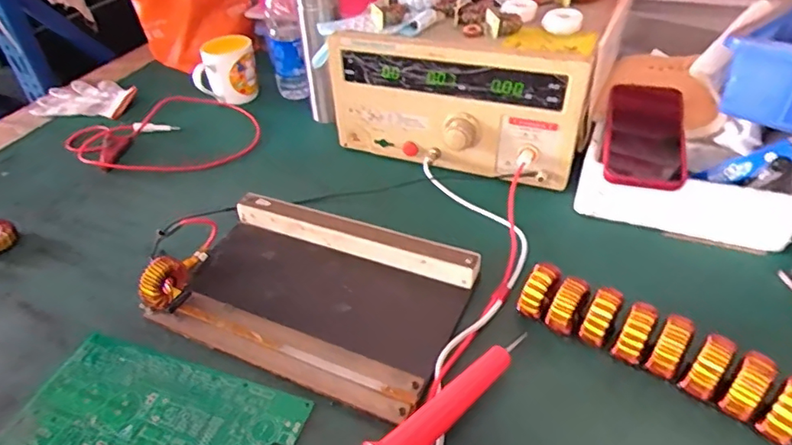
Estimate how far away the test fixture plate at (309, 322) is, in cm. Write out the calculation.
Edge pixels: (143, 303), (409, 416)
True span ≈ 30.1 cm
Apparent span = √((409 - 143)² + (416 - 303)²) = 289 px
Focal length ≈ 530 px
Depth = focal length · true span / apparent span = 530 · 30.1 / 289 = 55.2 cm
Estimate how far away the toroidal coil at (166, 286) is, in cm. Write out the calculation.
Edge pixels: (163, 255), (163, 310)
True span ≈ 5.6 cm
Apparent span = 310 - 255 = 55 px
Depth = focal length · true span / apparent span = 530 · 5.6 / 55 = 54.0 cm
